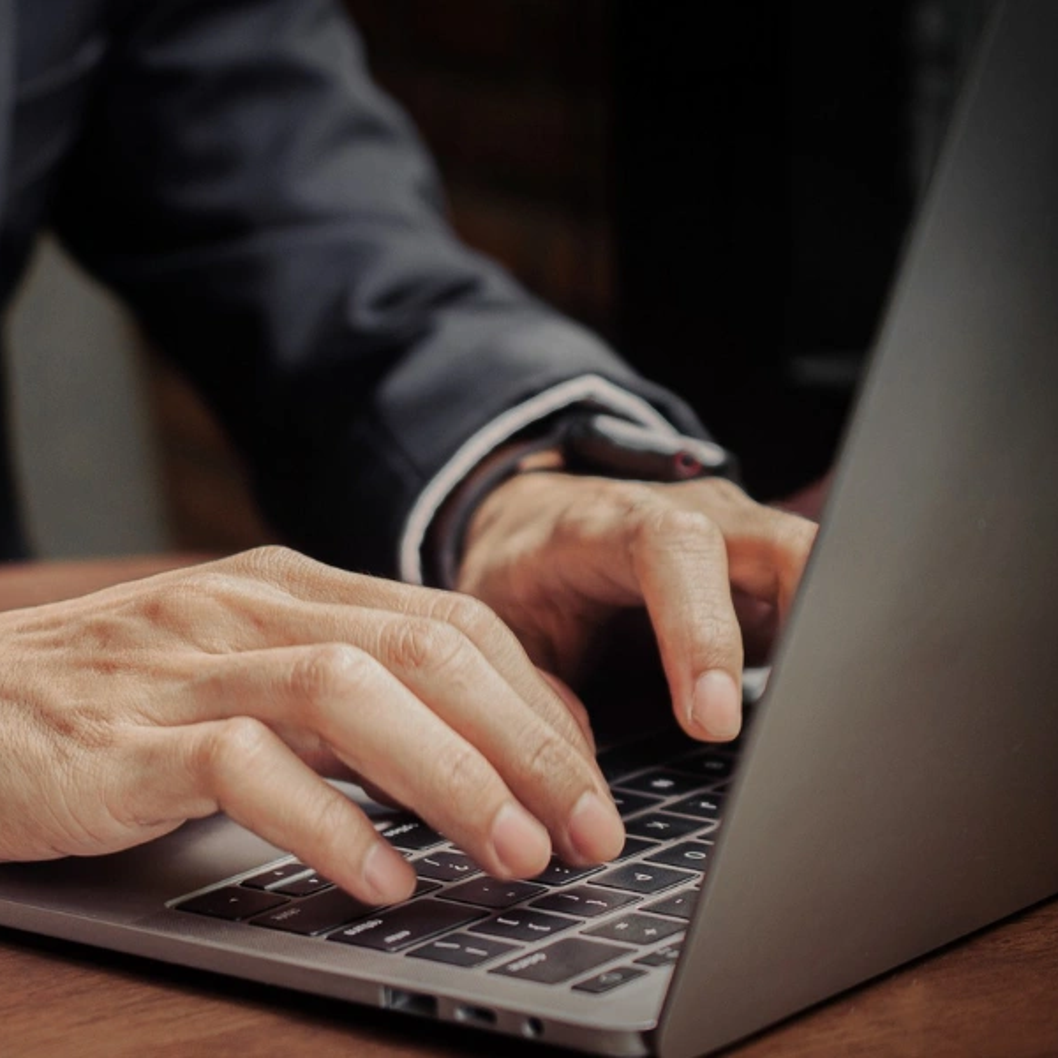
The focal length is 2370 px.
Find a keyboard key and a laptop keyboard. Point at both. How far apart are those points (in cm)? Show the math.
Keyboard key: pixel (559, 961), depth ≈ 51.0 cm
Laptop keyboard: pixel (531, 910), depth ≈ 54.6 cm
Difference in the image plane ≈ 0.5 cm
Depth difference = 54.6 - 51.0 = 3.6 cm
Distance = √(difference in the image plane² + depth difference²) = √(0.5² + 3.6²) = 3.6 cm
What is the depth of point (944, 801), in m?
0.513
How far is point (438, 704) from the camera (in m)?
0.576
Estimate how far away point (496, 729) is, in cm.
56.8
